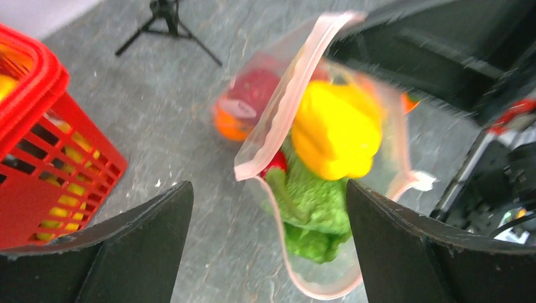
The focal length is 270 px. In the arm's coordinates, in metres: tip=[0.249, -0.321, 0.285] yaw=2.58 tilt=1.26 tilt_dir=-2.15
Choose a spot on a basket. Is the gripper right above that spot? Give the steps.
Basket: pixel (62, 164)
Spot straight below the gripper: (260, 233)
Gap right in the picture ≈ -0.204 m
Gap up in the picture ≈ 0.055 m
Picture right, in the arm's axes = (cos(yaw), sin(yaw)) = (cos(2.58), sin(2.58)) = (-0.846, 0.533)
Picture up, in the arm's axes = (-sin(yaw), cos(yaw)) = (-0.533, -0.846)
Move = gap right × picture right + gap up × picture up = -0.204 × (-0.846, 0.533) + 0.055 × (-0.533, -0.846) = (0.143, -0.155) m
Goal = tip + move = (0.249, -0.321) + (0.143, -0.155) = (0.392, -0.476) m
Distance to move = √(0.143² + (-0.155)²) = 0.211 m
Lined up (within 0.02 m)? 0.211 ≥ 0.02, so no
